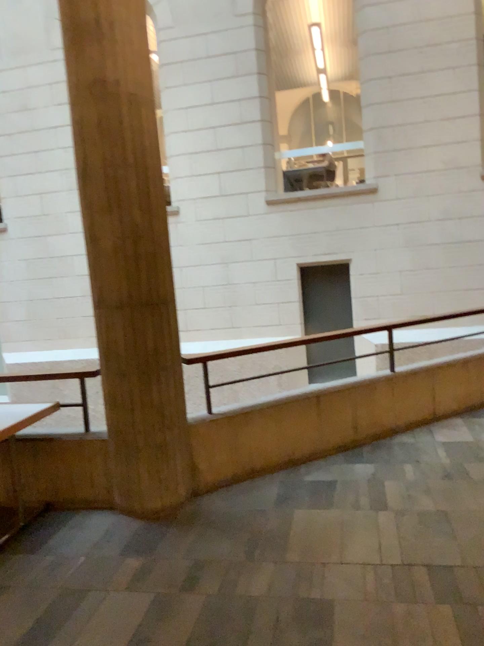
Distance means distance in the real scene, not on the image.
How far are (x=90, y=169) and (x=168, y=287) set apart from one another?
879 mm

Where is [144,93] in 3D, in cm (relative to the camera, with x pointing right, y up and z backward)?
(-61, 141, -330)

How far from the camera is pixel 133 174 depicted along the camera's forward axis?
3.30m

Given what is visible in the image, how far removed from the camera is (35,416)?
3.72 metres

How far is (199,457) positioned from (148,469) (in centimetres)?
44

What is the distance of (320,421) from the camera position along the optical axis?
4328 mm

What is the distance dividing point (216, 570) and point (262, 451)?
1362 mm

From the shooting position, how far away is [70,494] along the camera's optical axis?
3744 millimetres

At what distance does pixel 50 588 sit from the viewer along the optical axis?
8.97 ft

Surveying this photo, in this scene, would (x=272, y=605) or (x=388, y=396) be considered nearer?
(x=272, y=605)

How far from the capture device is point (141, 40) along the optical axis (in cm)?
329

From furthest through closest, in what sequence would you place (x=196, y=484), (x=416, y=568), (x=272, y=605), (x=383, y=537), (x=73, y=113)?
(x=196, y=484)
(x=73, y=113)
(x=383, y=537)
(x=416, y=568)
(x=272, y=605)

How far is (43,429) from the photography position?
151 inches

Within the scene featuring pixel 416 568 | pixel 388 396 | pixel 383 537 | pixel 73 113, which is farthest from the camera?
pixel 388 396

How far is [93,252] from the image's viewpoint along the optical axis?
11.0ft

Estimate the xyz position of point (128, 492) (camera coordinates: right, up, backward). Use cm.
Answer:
(-75, -112, -351)

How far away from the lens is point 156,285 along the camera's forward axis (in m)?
3.45

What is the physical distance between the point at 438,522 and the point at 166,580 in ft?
5.11

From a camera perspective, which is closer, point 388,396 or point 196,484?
point 196,484

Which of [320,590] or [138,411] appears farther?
[138,411]

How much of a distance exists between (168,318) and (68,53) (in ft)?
5.69

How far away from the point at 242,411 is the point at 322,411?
76cm

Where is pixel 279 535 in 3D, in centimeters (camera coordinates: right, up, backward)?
(21, -123, -307)
